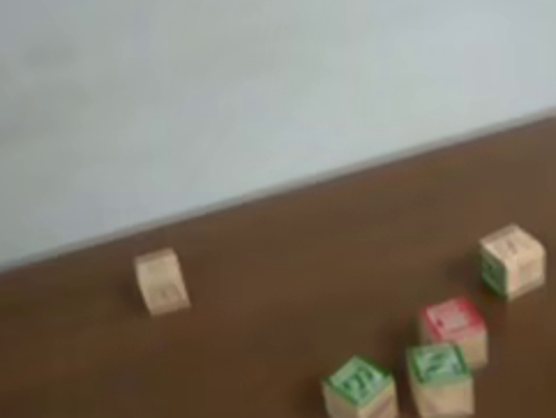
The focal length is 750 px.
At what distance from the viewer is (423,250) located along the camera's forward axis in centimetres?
56.1

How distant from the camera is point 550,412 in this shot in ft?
1.401

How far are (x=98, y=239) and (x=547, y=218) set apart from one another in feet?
1.205

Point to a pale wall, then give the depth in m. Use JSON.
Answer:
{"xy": [84, 33], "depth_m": 0.551}

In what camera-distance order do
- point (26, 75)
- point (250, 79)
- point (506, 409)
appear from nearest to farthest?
point (506, 409)
point (26, 75)
point (250, 79)

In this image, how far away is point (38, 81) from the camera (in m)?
0.562

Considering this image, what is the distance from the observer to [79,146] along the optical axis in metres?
0.599

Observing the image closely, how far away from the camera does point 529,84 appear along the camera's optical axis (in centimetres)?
66.7

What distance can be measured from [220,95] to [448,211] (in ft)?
0.665

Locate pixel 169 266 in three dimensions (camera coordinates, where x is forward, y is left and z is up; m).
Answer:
(0.548, 0.080, -0.043)

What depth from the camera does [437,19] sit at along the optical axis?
24.11 inches

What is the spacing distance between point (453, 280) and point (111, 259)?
0.908 feet

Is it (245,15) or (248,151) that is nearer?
(245,15)

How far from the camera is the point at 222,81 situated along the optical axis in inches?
23.58

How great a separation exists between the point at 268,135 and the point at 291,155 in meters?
0.030

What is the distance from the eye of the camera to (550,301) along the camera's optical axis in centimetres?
49.7

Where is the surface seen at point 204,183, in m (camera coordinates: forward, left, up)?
(0.645, 0.064, 0.021)

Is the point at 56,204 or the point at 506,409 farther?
the point at 56,204
